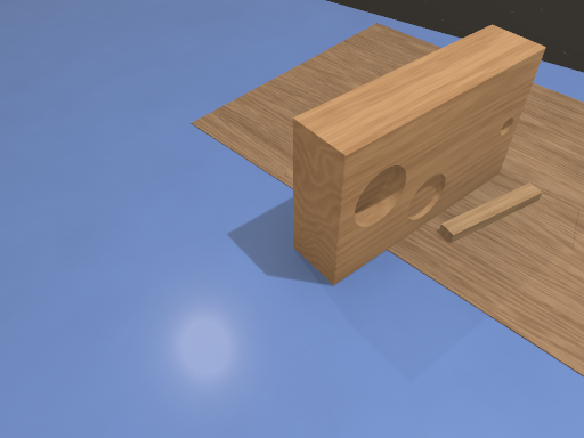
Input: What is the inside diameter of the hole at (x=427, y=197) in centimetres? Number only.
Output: 4
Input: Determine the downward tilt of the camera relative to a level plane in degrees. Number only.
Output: 46
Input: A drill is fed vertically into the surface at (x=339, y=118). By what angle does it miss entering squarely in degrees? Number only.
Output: 0
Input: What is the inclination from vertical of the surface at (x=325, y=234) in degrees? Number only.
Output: 0
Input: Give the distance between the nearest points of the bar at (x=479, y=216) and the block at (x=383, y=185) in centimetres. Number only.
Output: 1
